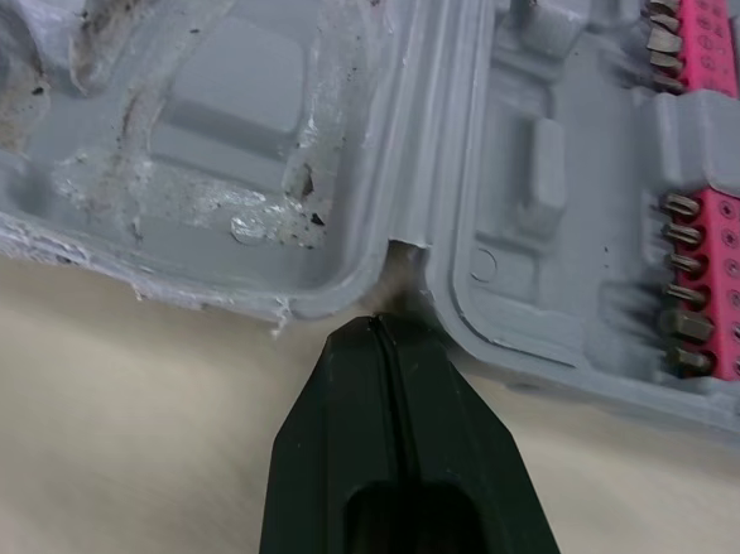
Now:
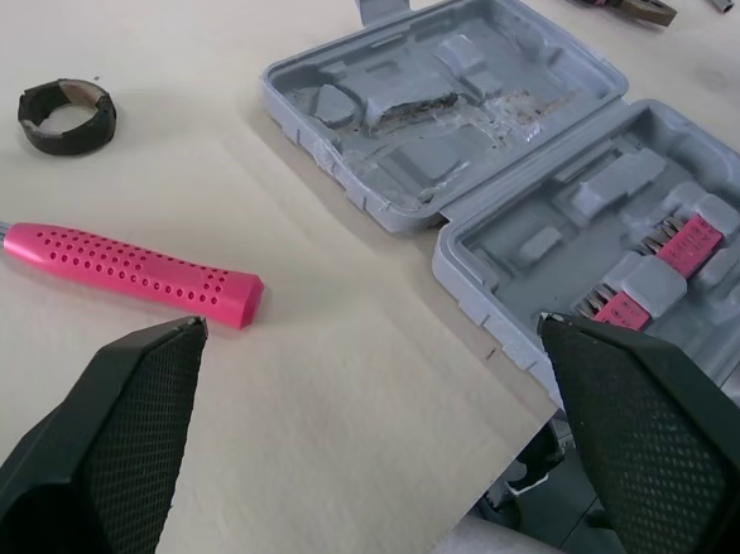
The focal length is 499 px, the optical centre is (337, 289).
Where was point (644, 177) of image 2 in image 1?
out of view
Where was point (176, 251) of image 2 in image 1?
out of view
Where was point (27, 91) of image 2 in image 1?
out of view
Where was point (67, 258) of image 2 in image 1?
out of view
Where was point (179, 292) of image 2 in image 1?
out of view
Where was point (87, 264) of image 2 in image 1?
out of view
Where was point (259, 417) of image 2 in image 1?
out of view
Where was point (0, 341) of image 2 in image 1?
out of view
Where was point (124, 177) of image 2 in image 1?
out of view
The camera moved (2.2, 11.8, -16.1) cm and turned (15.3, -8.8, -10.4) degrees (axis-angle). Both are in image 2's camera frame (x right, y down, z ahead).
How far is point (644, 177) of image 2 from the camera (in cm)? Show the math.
Match in image 1: out of view, so can't triangulate
Depth: about 25.6 cm
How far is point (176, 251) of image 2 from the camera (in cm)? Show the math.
Match in image 1: out of view, so can't triangulate
Depth: about 22.0 cm
